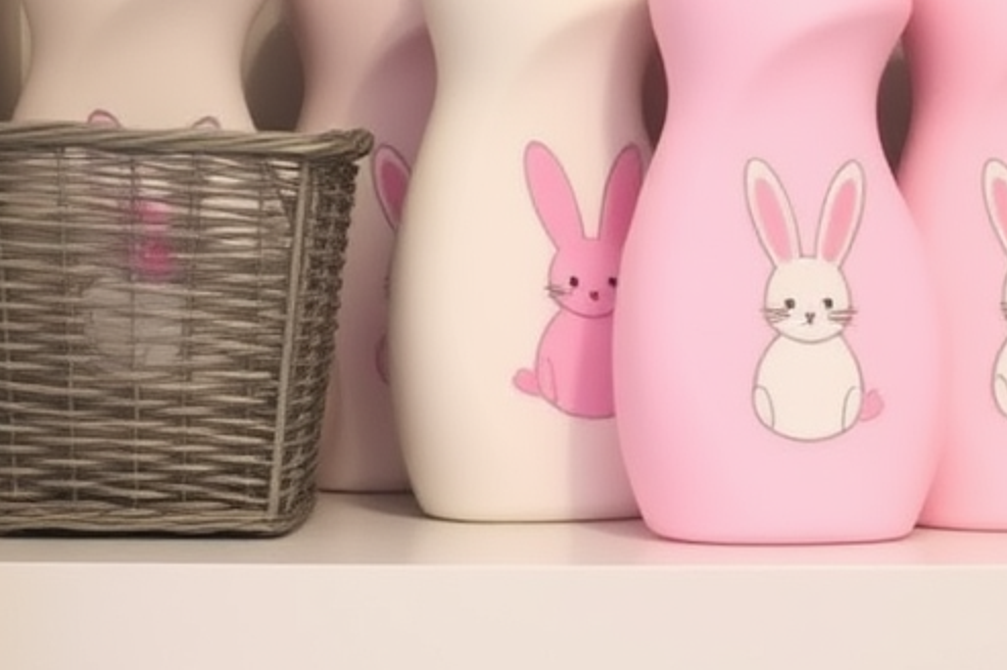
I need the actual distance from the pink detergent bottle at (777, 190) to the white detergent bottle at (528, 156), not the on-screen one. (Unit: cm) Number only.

11

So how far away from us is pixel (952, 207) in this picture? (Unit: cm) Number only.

163

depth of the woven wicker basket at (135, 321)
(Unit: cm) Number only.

153

